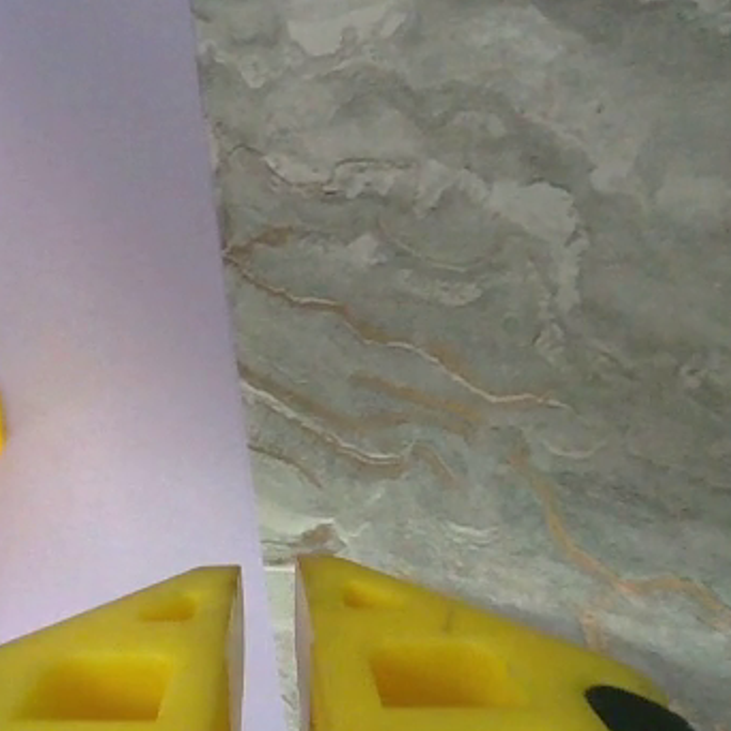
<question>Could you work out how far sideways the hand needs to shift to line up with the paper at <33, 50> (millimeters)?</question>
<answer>49 millimeters left</answer>
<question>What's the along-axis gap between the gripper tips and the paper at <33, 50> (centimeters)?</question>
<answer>about 11.1 centimeters</answer>
